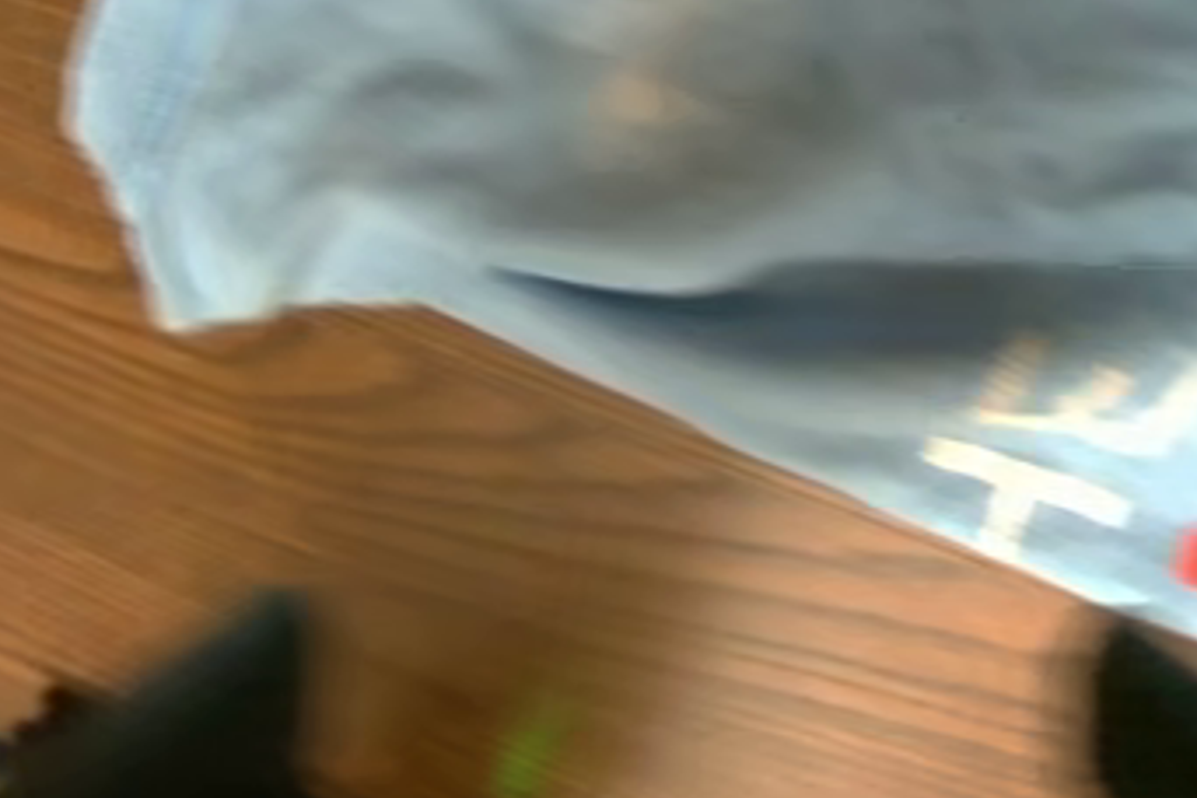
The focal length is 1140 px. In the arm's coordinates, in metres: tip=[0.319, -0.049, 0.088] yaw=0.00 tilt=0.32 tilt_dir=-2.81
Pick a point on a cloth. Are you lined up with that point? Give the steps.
Cloth: at (1055, 43)
Going straight down, the gripper lands at: (889, 146)
Gap right in the image ≈ 0.021 m
Gap up in the image ≈ 0.020 m
Image right, in the arm's axes = (cos(yaw), sin(yaw)) = (cos(0.00), sin(0.00)) = (1.000, 0.000)
Image up, in the arm's axes = (-sin(yaw), cos(yaw)) = (0.000, 1.000)
Move = gap right × image right + gap up × image up = 0.021 × (1.000, 0.000) + 0.020 × (0.000, 1.000) = (0.021, 0.020) m
New position = tip + move = (0.319, -0.049) + (0.021, 0.020) = (0.340, -0.029) m
Length of the move = √(0.021² + 0.020²) = 0.029 m
Lined up (within 0.02 m)? 0.029 ≥ 0.02, so no
